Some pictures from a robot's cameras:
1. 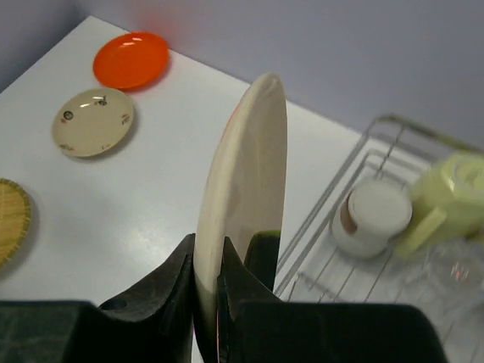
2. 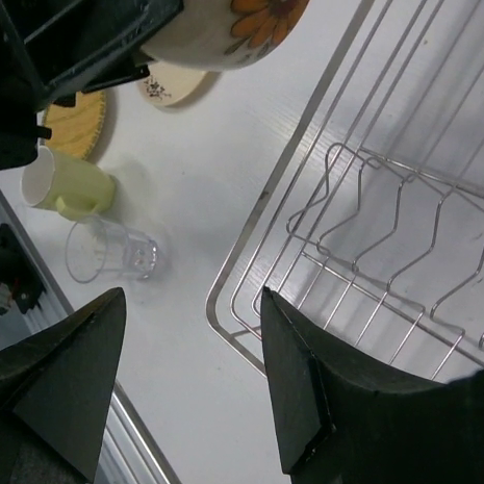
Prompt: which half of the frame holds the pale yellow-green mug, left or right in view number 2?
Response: left

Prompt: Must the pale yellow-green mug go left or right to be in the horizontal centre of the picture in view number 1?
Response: left

